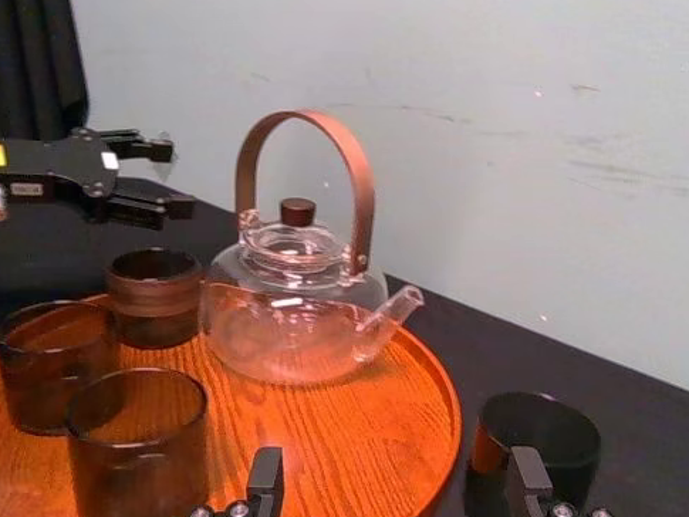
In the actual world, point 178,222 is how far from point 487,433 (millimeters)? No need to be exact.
571

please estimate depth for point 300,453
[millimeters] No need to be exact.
333

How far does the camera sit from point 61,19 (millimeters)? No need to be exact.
973

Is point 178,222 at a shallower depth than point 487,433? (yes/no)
no

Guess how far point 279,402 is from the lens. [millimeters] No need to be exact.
381

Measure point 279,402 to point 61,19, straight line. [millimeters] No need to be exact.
878

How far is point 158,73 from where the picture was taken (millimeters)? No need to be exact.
862

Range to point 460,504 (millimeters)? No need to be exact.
305

